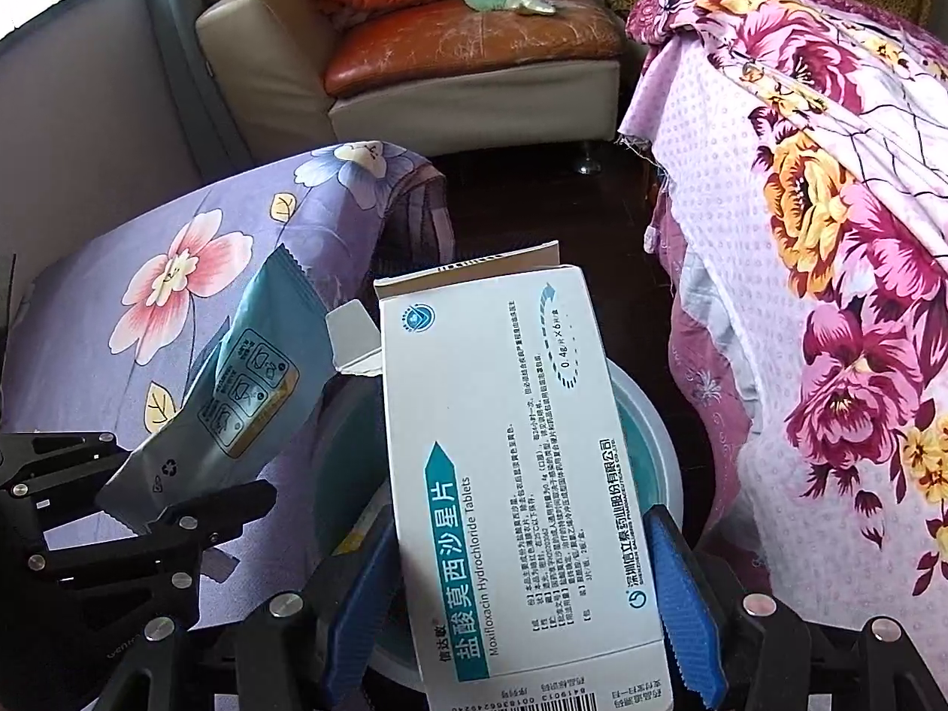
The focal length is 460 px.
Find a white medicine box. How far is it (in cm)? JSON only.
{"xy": [508, 488], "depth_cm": 10.9}
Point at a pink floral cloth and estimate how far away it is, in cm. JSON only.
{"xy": [907, 290], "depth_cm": 18.5}
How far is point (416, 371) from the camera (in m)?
0.120
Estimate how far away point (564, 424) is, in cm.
11.5
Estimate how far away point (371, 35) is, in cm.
79.0
